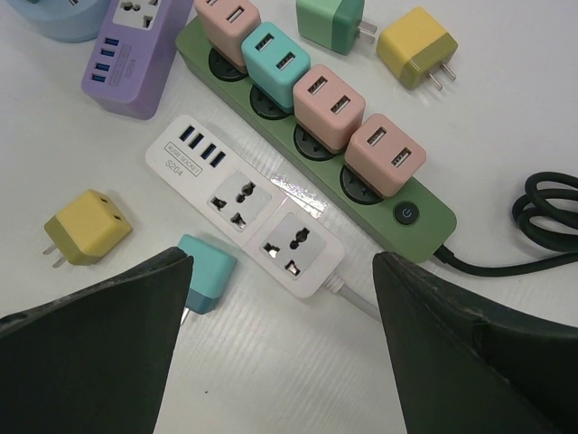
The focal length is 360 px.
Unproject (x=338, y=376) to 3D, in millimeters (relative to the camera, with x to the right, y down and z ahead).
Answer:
(37, 115, 251)

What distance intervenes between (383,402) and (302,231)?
0.13m

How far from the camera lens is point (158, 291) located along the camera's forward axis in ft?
0.38

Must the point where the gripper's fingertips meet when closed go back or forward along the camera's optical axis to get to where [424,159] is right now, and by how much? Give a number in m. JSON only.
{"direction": "forward", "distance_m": 0.044}

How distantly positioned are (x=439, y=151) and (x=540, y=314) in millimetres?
135

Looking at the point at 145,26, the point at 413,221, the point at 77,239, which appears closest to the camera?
the point at 413,221

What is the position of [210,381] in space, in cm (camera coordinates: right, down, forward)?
(-5.6, 12.2, 25.8)

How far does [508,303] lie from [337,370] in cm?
13.0

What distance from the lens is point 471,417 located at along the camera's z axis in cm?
7.3

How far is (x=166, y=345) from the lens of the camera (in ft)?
0.41

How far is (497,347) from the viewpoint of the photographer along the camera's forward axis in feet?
0.21

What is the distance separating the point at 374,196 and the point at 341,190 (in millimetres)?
22

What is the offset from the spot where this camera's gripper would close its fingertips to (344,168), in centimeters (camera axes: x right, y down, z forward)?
(4.2, -5.0, 9.2)

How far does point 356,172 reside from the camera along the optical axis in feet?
0.75

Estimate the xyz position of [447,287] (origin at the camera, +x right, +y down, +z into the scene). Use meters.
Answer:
(0.045, 0.021, 0.099)

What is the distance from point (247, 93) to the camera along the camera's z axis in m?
0.26

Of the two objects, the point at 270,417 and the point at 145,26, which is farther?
the point at 145,26

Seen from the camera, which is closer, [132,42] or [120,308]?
[120,308]

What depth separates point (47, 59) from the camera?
12.21 inches

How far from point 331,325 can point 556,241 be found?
161mm

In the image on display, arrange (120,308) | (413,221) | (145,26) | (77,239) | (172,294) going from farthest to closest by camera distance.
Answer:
(145,26), (77,239), (413,221), (172,294), (120,308)

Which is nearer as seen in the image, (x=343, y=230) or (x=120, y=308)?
(x=120, y=308)

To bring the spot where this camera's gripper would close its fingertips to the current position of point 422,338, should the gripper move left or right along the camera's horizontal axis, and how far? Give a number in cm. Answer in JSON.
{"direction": "right", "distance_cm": 4.0}

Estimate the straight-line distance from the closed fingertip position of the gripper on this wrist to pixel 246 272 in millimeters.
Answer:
124

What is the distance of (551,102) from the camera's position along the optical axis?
0.877 feet

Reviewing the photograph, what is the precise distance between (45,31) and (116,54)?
0.271ft

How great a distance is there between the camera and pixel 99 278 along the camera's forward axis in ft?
0.91
